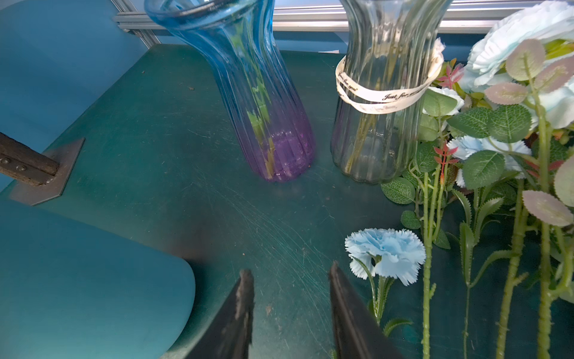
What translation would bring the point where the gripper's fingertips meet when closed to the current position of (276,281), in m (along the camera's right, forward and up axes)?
(-0.013, 0.147, -0.073)

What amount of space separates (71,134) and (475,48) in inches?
31.47

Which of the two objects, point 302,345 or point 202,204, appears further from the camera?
point 202,204

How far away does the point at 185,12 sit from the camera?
0.130 meters

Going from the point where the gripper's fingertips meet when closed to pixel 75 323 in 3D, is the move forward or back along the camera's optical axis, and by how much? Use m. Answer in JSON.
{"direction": "forward", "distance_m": 0.036}

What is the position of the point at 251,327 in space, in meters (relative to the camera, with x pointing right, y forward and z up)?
(-0.016, 0.091, -0.066)

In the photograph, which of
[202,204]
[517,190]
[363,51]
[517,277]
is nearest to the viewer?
[363,51]

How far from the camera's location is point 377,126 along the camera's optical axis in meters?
0.196

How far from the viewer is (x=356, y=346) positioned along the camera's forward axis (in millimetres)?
64

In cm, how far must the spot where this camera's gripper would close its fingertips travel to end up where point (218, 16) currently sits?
15.6

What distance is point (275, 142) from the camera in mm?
246

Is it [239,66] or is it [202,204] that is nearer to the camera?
[239,66]

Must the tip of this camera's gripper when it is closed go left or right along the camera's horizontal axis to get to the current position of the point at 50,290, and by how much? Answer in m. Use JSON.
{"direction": "left", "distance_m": 0.142}

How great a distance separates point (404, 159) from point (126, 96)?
0.674m

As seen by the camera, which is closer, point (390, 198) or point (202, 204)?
point (390, 198)

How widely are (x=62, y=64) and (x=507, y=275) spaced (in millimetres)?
933

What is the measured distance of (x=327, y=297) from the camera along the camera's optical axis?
22.3 centimetres

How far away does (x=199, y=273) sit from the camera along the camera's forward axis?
0.265 m

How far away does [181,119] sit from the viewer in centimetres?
43.9

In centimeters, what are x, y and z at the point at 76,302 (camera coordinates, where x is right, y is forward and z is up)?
(-13.6, 13.1, -8.0)

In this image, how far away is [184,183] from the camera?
13.69 inches

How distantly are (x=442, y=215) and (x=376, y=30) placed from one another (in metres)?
0.211

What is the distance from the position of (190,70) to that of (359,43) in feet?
1.721

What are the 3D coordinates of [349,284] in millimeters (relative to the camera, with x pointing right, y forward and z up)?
(27, 86, -45)

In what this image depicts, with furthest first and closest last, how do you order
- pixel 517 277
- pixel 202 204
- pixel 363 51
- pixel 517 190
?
1. pixel 202 204
2. pixel 517 190
3. pixel 517 277
4. pixel 363 51

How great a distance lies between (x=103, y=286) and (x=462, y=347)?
30.4 centimetres

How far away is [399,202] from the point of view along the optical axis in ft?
0.834
